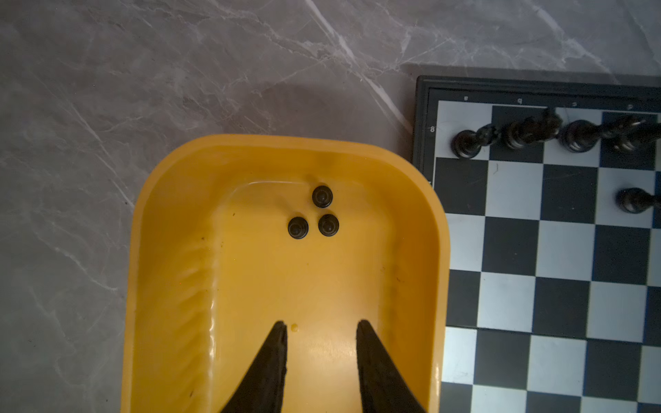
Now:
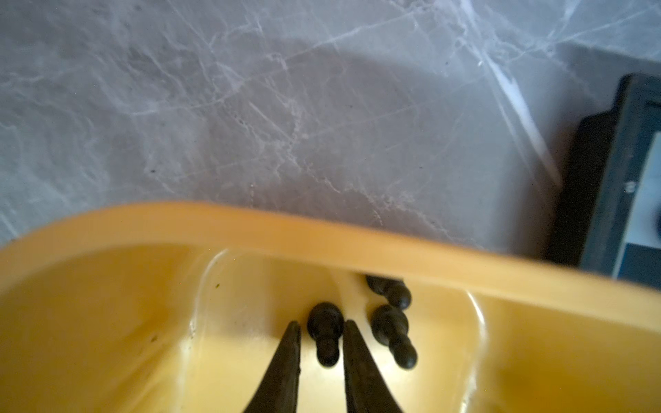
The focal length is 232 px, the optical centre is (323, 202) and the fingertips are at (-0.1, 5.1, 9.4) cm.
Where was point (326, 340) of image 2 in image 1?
[296, 227]
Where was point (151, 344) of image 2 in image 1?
[201, 240]
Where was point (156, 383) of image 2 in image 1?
[204, 265]
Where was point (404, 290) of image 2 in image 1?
[324, 191]
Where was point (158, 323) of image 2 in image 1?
[205, 230]
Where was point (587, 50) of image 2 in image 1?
[417, 65]
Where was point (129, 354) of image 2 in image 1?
[193, 238]
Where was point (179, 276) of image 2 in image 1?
[214, 208]
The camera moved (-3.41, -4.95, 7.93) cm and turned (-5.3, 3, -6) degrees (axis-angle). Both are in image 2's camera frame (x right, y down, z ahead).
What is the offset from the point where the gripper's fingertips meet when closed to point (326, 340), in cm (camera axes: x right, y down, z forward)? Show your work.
Same point in image 1: (296, 227)
Lens distortion: small
With the camera's turn undone = (296, 227) rotated by (5.3, -3, 6) degrees = (282, 202)
Parallax in y = 202 − 340 = -138 px
Pixels from centre = 202 − 202 = 0 px
Depth = (focal length × move down − pixels from centre × move ahead) / parallax = (232 × (-4.95) − 0 × 7.93) / (-138) = (-1148.4 − 0) / (-138) = -1148.4 / (-138) = 8.3 cm
Right of the camera ≈ 0.1 cm
Down from the camera ≈ 4.6 cm
From the fingertips = (right, down, depth) − fingertips = (0.1, 4.6, 8.3) − (-0.1, 5.1, 9.4) = (0.2, -0.5, -1.1) cm
Is that point where the fingertips would close? yes
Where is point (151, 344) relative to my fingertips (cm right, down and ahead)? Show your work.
Same point in image 1: (201, 240)
Lens distortion: small
With the camera's turn undone = (201, 240) rotated by (5.3, -3, 6) degrees = (184, 205)
Parallax in y = 205 − 344 = -139 px
Pixels from centre = 205 − 202 = 3 px
Depth = (focal length × move down − pixels from centre × move ahead) / parallax = (232 × (-4.95) − 3 × 7.93) / (-139) = (-1148.4 − 23.79) / (-139) = -1172.19 / (-139) = 8.4 cm
Right of the camera ≈ -6.3 cm
Down from the camera ≈ 4.8 cm
From the fingertips = (right, down, depth) − fingertips = (-6.3, 4.8, 8.4) − (-0.1, 5.1, 9.4) = (-6.2, -0.3, -1.0) cm
Is that point where the fingertips would close? no
